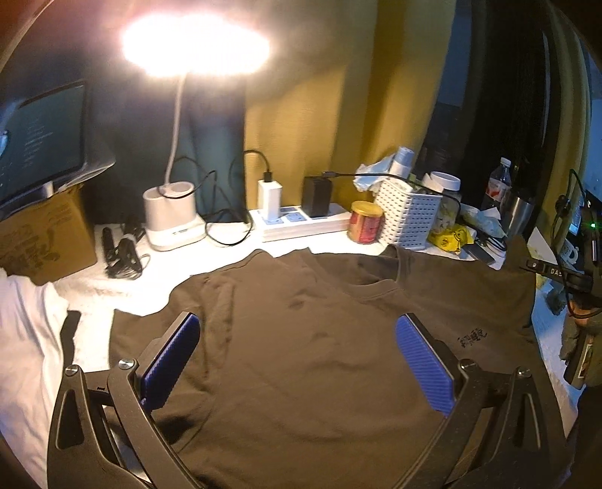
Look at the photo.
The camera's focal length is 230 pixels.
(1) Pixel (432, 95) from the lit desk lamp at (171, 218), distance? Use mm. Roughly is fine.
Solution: 494
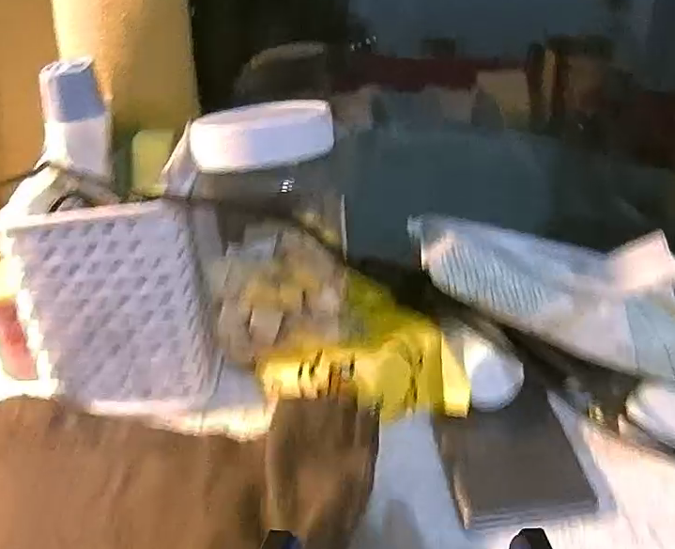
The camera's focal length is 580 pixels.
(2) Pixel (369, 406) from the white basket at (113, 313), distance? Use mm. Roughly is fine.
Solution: 129
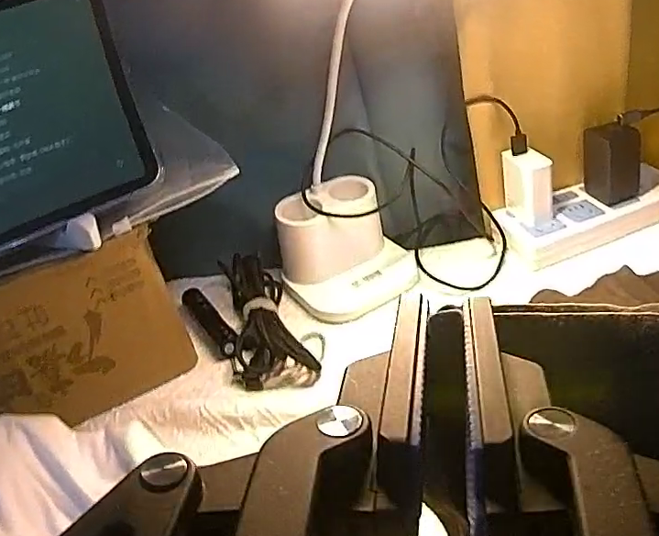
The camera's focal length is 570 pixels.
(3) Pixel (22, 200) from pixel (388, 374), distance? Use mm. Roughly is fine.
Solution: 310
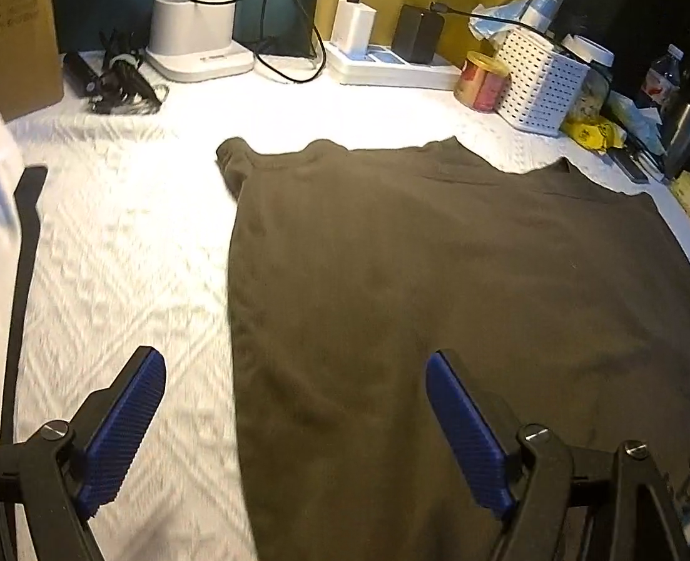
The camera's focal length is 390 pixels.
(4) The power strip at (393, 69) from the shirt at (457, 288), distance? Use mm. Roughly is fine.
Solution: 285
